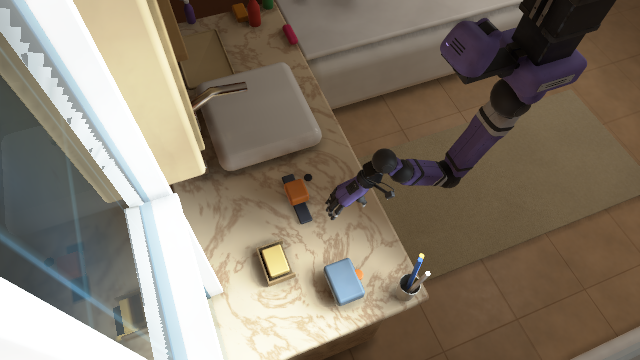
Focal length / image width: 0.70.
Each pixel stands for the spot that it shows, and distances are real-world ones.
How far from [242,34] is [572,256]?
2.208 meters

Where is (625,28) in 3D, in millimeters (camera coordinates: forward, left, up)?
(3632, -2457, 1219)

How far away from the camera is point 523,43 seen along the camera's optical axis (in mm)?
1101

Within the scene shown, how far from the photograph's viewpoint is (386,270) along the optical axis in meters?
1.605

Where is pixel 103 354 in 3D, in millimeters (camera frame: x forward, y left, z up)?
(250, 120, -97)

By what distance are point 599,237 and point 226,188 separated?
2.244 meters

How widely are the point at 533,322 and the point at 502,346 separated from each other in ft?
0.751

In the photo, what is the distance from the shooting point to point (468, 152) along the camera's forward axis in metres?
1.421

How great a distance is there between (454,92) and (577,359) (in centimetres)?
184.2

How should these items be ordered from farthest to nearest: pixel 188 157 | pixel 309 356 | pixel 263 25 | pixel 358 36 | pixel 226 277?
pixel 358 36
pixel 263 25
pixel 309 356
pixel 226 277
pixel 188 157

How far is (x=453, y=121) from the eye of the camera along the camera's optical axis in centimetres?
309.8

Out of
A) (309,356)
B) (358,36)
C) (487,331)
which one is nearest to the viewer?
(309,356)

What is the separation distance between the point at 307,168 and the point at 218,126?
392mm

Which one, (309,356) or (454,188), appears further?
(454,188)

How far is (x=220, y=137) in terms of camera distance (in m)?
1.774

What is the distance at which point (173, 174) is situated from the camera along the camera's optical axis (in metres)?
1.084

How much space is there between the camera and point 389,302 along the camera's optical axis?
1.547 m

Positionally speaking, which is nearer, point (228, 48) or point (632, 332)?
point (228, 48)

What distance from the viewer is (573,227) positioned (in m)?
2.709

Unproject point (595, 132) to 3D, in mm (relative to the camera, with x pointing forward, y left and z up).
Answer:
(3061, -1867, 322)

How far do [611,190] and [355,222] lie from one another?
6.685 ft

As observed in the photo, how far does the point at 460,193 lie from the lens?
278.8 cm
